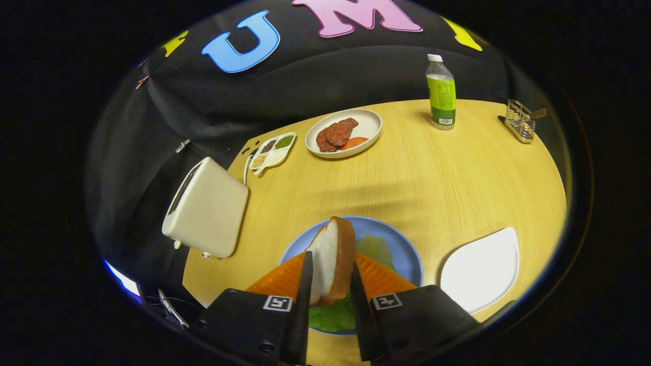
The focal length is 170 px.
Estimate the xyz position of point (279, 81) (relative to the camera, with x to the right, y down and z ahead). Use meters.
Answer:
(-0.182, -0.451, 0.460)

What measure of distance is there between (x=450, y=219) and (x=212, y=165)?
46.6 cm

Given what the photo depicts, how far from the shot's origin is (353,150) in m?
0.338

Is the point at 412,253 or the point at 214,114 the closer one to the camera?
the point at 412,253

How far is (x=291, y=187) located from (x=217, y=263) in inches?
11.69

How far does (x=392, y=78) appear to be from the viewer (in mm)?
412

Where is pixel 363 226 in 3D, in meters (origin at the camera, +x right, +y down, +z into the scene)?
(0.048, 0.062, 0.233)

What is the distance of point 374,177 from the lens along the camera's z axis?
0.304 m

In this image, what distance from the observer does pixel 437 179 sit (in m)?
0.248

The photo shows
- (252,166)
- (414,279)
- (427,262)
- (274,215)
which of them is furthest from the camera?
(252,166)

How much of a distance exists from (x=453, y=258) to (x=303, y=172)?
1.170 ft

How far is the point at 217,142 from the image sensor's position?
0.721m

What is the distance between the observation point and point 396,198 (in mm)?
261

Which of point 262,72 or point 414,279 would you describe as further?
point 262,72

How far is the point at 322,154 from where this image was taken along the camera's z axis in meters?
0.370

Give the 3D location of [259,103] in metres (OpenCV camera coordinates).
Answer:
(-0.287, -0.402, 0.548)

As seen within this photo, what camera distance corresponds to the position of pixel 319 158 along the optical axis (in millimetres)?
397

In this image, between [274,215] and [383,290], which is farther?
[274,215]

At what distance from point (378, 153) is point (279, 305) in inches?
13.43

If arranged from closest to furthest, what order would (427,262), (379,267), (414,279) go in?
(379,267) < (414,279) < (427,262)

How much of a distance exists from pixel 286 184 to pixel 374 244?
25.6 cm

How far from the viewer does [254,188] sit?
42.3 centimetres

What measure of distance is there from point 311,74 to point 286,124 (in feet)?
0.889
